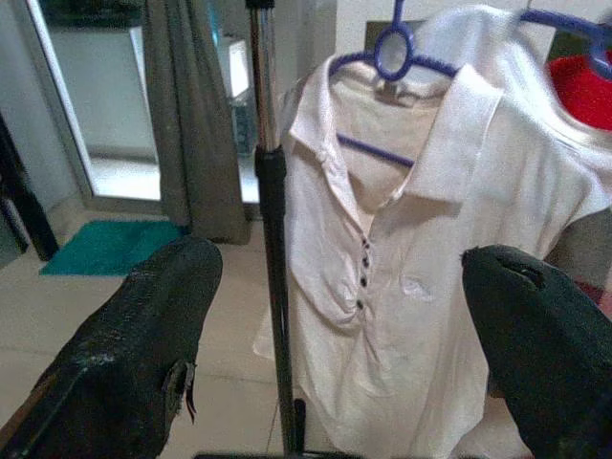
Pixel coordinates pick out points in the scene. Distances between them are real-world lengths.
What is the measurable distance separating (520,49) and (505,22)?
0.024 meters

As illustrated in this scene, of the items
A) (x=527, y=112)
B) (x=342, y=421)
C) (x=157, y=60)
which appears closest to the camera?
(x=527, y=112)

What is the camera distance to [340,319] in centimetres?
50.2

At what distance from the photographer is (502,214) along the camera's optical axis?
0.293m

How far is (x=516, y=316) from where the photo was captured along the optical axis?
0.078m

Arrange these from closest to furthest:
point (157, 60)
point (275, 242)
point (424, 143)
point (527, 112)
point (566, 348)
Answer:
point (566, 348)
point (527, 112)
point (424, 143)
point (275, 242)
point (157, 60)

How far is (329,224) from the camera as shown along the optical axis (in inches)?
17.46

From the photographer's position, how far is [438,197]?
1.025 ft

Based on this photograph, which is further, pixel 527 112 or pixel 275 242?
pixel 275 242

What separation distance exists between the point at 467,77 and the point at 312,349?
1.365 ft

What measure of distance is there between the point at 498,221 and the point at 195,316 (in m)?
0.272

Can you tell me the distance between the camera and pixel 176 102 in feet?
3.750

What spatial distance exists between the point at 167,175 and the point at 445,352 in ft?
3.656

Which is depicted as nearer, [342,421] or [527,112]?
[527,112]

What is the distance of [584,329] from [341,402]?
0.563 metres

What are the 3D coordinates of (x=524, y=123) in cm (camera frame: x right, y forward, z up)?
(14.7, 26.6, 7.2)

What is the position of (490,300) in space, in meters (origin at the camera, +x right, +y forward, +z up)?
(0.041, 0.088, -0.017)

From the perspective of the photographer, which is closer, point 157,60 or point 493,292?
point 493,292

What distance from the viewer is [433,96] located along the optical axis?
1.059 feet

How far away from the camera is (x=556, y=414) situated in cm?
6.7

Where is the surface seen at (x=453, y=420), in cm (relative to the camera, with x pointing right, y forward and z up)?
(15.2, 41.1, -20.6)

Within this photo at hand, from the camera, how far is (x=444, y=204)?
0.324 m

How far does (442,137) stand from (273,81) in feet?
0.502
